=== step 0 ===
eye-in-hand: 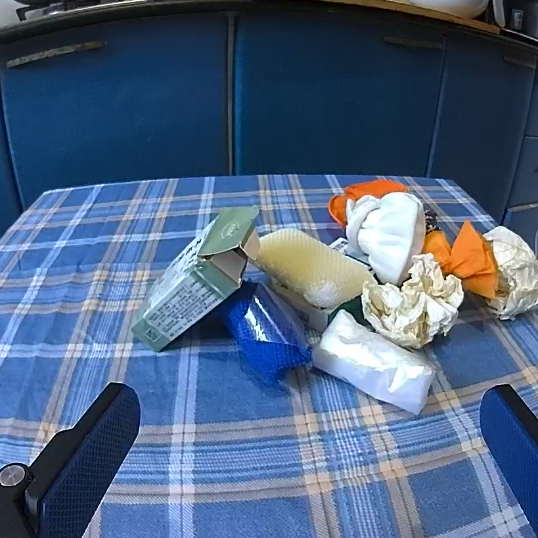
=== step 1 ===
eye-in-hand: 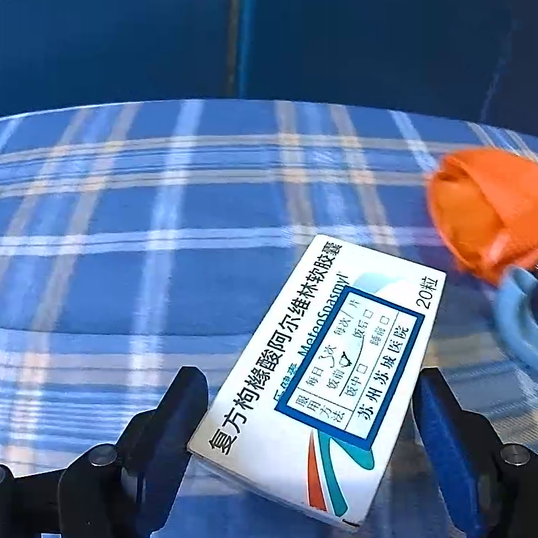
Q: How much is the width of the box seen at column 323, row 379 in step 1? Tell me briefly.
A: About 0.049 m, judging by the image.
